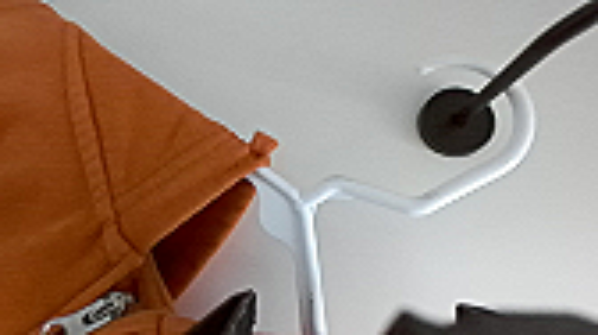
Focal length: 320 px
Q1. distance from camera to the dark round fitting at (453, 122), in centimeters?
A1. 23.1 centimeters or so.

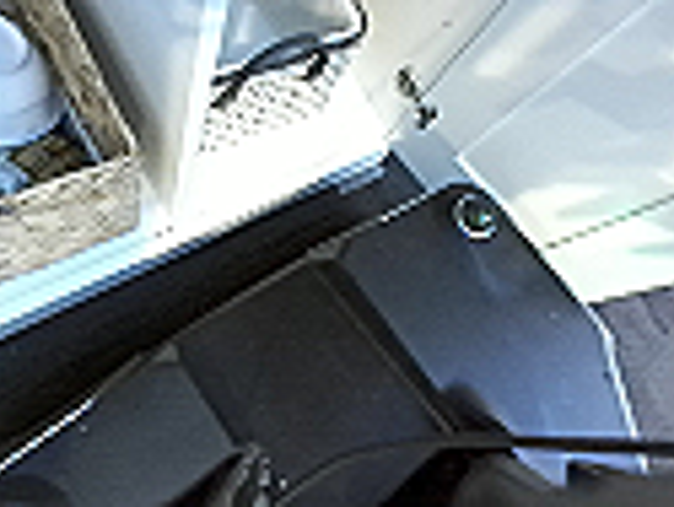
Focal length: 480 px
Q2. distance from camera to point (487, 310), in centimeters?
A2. 54.9 centimeters or so.

